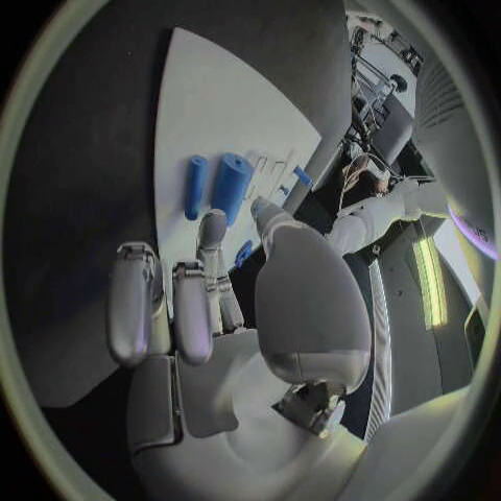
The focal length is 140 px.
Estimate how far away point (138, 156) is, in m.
0.069
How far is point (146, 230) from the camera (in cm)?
11.2
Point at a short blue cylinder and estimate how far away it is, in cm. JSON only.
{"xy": [235, 172], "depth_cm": 11.9}
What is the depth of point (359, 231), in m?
0.324
